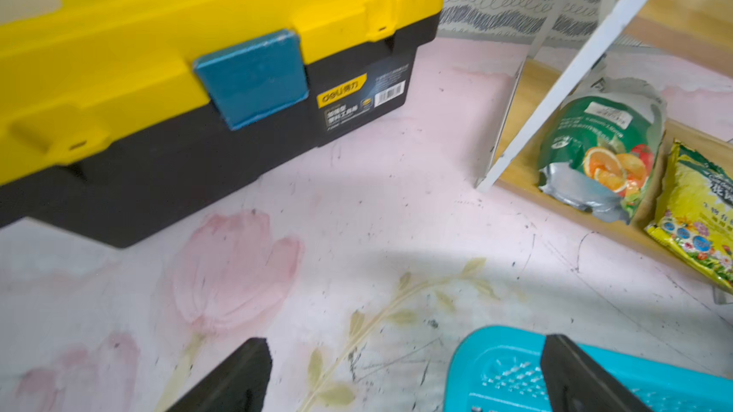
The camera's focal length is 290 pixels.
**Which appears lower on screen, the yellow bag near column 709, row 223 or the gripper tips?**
The gripper tips

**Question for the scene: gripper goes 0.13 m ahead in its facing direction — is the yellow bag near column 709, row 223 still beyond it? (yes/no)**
Yes

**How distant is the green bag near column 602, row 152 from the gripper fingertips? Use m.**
0.262 m

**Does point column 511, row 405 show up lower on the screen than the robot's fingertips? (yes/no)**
Yes

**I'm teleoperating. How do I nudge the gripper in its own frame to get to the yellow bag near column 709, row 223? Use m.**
0.303 m to the right / 0.071 m down / 0.180 m forward

